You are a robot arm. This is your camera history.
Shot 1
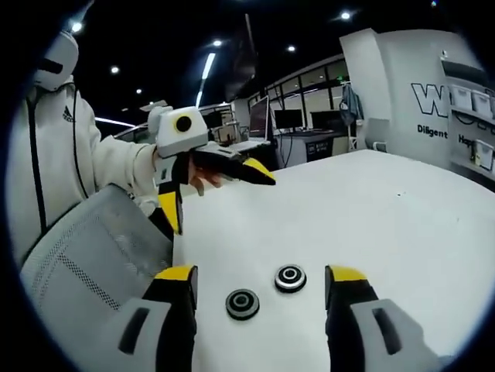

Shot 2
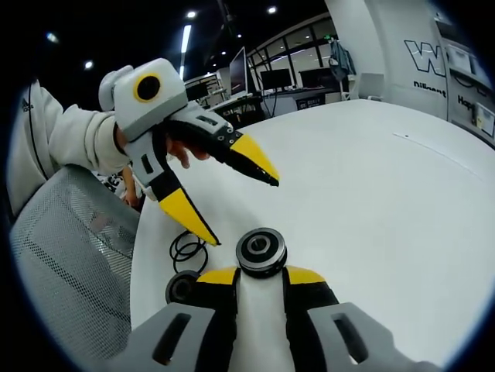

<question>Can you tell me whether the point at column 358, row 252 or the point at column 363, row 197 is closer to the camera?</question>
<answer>The point at column 358, row 252.</answer>
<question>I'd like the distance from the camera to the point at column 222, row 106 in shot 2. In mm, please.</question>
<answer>653 mm.</answer>
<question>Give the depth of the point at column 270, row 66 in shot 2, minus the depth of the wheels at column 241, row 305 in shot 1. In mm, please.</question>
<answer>3529 mm.</answer>
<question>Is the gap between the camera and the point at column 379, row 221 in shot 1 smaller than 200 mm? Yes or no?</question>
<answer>No.</answer>
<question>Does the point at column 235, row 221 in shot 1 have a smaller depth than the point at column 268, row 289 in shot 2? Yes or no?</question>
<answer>No.</answer>
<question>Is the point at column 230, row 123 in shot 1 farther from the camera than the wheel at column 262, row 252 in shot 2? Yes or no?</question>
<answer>Yes.</answer>
